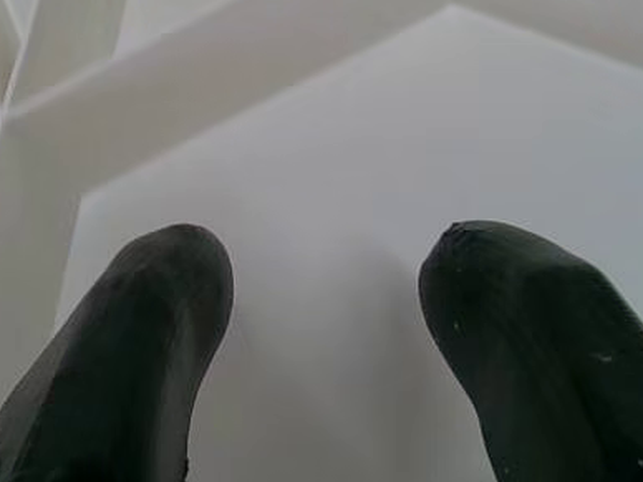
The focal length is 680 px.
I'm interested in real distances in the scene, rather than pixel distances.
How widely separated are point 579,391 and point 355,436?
0.045 m

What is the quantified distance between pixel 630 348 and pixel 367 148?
8.4 cm

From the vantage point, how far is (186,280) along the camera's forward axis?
83 millimetres

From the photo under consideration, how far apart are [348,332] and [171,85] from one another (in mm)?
64

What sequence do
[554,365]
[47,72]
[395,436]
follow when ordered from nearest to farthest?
[554,365] < [395,436] < [47,72]

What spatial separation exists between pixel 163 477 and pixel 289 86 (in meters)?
0.100

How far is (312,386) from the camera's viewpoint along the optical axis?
10.9 centimetres

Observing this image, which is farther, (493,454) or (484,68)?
(484,68)

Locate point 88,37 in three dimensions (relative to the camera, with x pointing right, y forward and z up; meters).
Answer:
(-0.054, 0.151, 0.047)

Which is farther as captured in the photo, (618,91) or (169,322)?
(618,91)

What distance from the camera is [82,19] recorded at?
15.2cm

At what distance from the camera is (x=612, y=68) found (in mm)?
146

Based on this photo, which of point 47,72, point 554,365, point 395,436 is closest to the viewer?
point 554,365

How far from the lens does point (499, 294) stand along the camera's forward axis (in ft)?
0.266

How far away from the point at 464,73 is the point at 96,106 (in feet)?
0.256

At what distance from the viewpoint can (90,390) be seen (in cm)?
6.2

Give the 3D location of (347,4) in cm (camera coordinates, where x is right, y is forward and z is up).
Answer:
(0.5, 14.6, 5.2)

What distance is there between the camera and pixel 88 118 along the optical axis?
0.439 feet

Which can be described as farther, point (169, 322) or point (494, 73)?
point (494, 73)

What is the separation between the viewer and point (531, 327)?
7.3 centimetres

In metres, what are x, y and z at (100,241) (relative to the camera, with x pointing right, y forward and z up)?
(-0.046, 0.136, 0.000)

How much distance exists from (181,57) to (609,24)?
0.090 metres

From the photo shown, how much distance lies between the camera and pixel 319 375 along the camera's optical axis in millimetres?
110
